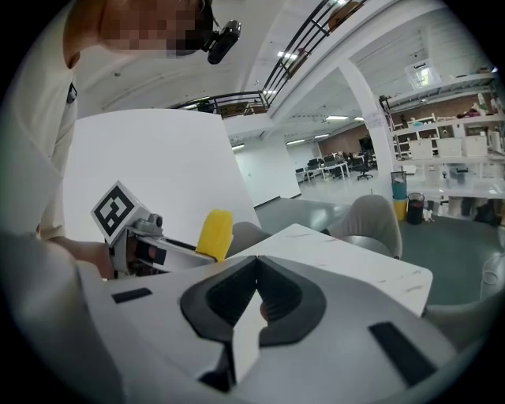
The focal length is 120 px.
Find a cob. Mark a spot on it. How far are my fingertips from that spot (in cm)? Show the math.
Where the fingertips would meet: at (247, 255), depth ≈ 10.7 cm
Cob: at (213, 233), depth ≈ 16.3 cm
Ahead = object depth − fingertip depth = 16.3 − 10.7 = 5.6 cm
Right of the fingertips ≈ -5.3 cm
Down from the fingertips ≈ -0.4 cm
Total distance = √(ahead² + right² + down²) = √(5.6² + (-5.3)² + (-0.4)²) = 7.7 cm
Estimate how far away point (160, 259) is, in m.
0.109
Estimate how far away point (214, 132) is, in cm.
128.8
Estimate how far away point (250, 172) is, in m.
4.273
